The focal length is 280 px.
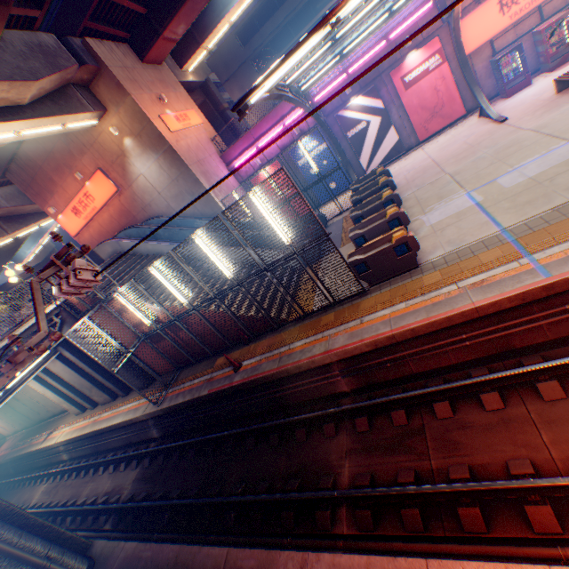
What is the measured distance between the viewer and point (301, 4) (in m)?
30.4

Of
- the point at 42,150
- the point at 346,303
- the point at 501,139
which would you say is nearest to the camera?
the point at 346,303

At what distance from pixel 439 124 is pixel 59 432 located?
1233 inches

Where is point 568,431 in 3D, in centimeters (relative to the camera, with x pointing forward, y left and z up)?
(502, -502, -260)

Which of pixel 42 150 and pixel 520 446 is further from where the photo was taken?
pixel 42 150

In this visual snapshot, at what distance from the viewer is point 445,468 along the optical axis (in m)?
5.71

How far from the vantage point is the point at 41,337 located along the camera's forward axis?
4410 millimetres

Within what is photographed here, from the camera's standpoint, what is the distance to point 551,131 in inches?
401

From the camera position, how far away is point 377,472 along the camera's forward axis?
253 inches

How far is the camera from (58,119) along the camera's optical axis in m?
13.7

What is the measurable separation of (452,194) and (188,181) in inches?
570

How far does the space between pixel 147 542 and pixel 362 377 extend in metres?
7.10

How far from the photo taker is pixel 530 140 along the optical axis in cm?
1056

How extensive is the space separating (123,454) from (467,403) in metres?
14.6

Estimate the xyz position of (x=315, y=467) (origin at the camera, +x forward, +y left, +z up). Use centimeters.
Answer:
(743, -80, -477)

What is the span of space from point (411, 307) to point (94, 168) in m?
20.8

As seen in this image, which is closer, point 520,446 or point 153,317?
point 520,446

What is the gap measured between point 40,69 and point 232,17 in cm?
1472

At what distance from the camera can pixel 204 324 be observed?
477 inches

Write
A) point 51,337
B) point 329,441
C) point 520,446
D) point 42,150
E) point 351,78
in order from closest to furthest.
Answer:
point 51,337 → point 520,446 → point 329,441 → point 351,78 → point 42,150

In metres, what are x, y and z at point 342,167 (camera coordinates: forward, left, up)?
(19.39, -3.97, 7.97)

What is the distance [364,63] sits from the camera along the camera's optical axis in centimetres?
1542

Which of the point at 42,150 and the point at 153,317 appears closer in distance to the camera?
the point at 153,317
